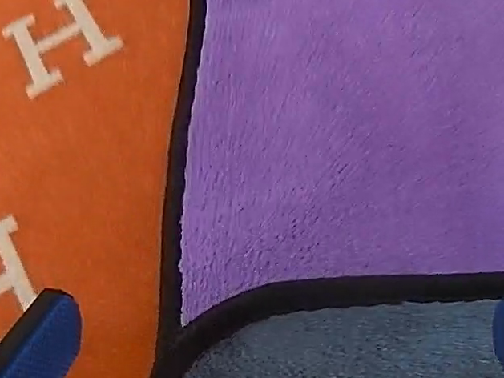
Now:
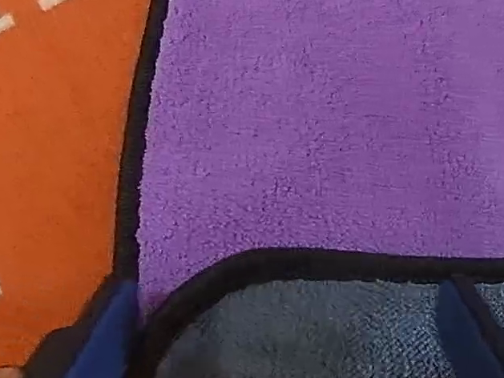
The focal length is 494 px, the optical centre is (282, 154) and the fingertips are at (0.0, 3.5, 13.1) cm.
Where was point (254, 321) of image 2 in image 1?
[281, 346]
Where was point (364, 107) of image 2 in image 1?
[384, 138]
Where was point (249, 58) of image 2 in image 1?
[276, 99]
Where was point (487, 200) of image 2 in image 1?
out of view
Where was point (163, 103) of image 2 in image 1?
[200, 145]
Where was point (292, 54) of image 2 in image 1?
[316, 92]
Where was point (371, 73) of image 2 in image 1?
[389, 105]
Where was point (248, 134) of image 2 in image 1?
[278, 169]
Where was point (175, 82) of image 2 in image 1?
[210, 124]
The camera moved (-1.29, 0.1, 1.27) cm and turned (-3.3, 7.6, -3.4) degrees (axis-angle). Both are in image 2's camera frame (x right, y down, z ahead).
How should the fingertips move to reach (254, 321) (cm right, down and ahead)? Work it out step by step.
In image 1: (281, 346)
Lens distortion: significant, but it mostly cancels in the depth
Without the rotation = (281, 346) rotated by (3.3, -7.6, 3.4) degrees = (205, 313)
Shift in x = 205 - 254 = -49 px
Pixels from centre = 205 - 282 = -77 px
Depth = (focal length * move right - pixels from centre * move ahead) / shift = (494 * (-1.29) - (-77) * 1.27) / (-49) = (-637.26 - (-97.79)) / (-49) = -539.47 / (-49) = 11.0 cm
Right of the camera: about -0.6 cm
Down from the camera: about 3.9 cm
Offset = (right, down, depth) - fingertips = (-0.6, 3.9, 11.0) - (0.0, 3.5, 13.1) = (-0.6, 0.4, -2.1) cm
Is that point where the fingertips would close? yes
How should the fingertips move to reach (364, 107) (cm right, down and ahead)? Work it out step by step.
In image 1: (384, 138)
Lens distortion: small
Without the rotation = (384, 138) rotated by (3.3, -7.6, 3.4) degrees = (319, 114)
Shift in x = 319 - 364 = -45 px
Pixels from centre = 319 - 282 = 37 px
Depth = (focal length * move right - pixels from centre * move ahead) / shift = (494 * (-1.29) - 37 * 1.27) / (-45) = (-637.26 - 46.99) / (-45) = -684.25 / (-45) = 15.2 cm
Right of the camera = (x - centre x) * depth / focal length = (364 - 282) * 15.2 / 494 = 2.5 cm
Down from the camera = (y - centre y) * depth / focal length = (107 - 154) * 15.2 / 494 = -1.4 cm
Offset = (right, down, depth) - fingertips = (2.5, -1.4, 15.2) - (0.0, 3.5, 13.1) = (2.5, -4.9, 2.1) cm
Is that point where the fingertips would close? no
